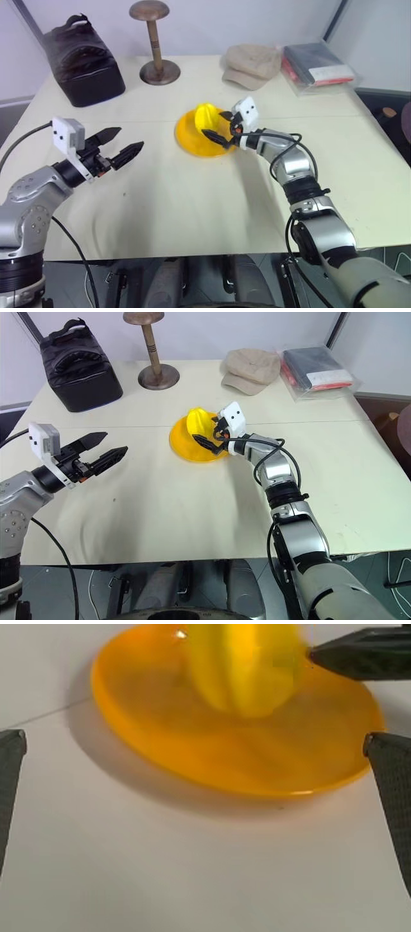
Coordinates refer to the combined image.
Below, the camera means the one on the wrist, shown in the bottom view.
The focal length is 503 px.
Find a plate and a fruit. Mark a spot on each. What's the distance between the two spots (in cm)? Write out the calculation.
Plate: pixel (164, 728), depth ~ 30.7 cm
Fruit: pixel (241, 642), depth ~ 25.8 cm
Offset across the image ~ 6.0 cm
Depth offset = 30.7 - 25.8 = 4.9 cm
Distance = sqrt(offset across the image**2 + depth offset**2) = sqrt(6.0**2 + 4.9**2) = 7.7 cm
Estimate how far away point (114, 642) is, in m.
0.350
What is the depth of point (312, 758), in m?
0.299
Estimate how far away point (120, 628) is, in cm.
41.3
